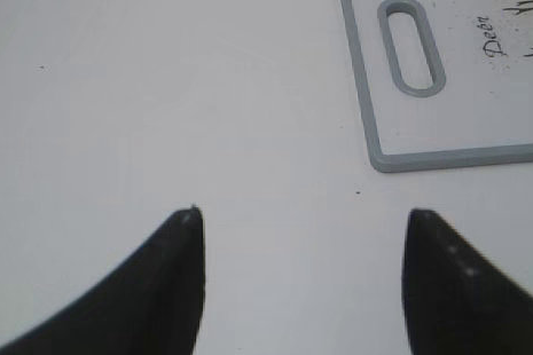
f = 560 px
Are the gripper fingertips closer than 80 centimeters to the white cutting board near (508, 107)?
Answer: yes
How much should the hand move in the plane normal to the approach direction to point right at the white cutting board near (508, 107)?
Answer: right by 15.3 centimeters / down by 7.4 centimeters
